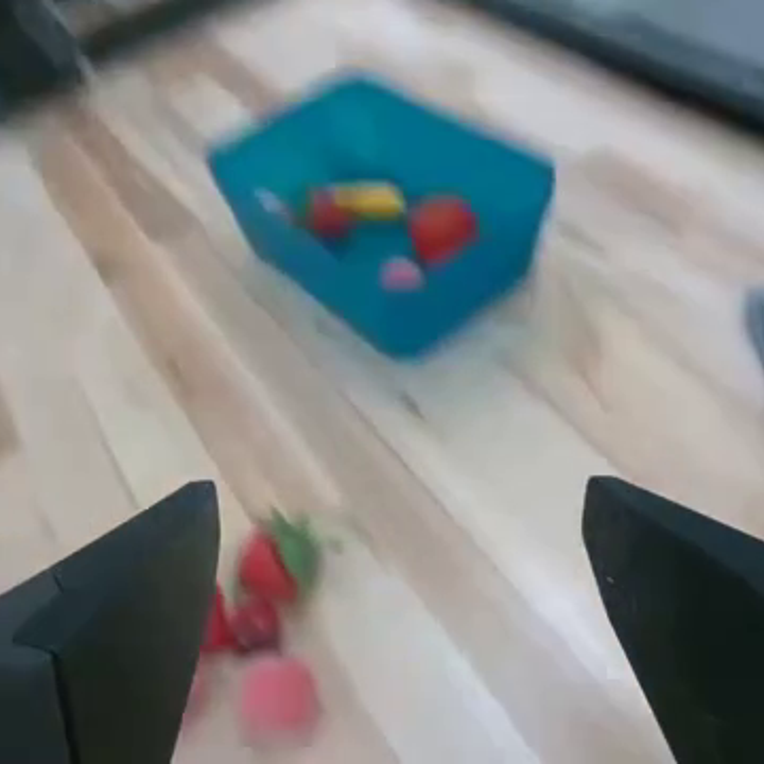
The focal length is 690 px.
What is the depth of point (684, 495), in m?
0.309
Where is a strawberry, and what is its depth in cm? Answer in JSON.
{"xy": [281, 552], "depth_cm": 29.6}
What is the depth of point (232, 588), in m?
0.318
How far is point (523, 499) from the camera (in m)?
0.321
